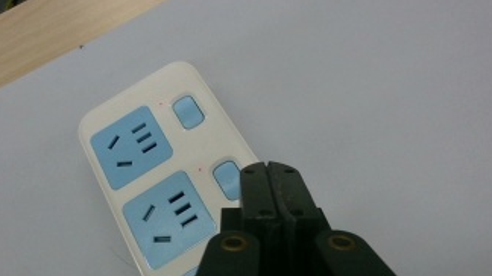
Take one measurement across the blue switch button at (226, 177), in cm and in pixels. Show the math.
True span ≈ 1.6 cm
Edge pixels: (226, 161), (226, 196)
Apparent span = 196 - 161 = 35 px
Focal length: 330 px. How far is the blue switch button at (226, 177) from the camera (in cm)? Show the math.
Distance = focal length · true span / apparent span = 330 · 1.6 / 35 = 15.1 cm
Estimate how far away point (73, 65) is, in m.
0.222
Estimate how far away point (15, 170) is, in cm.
20.1
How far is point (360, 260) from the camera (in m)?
0.066
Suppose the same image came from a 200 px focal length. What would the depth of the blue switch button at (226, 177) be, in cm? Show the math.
Distance = focal length · true span / apparent span = 200 · 1.6 / 35 = 9.1 cm
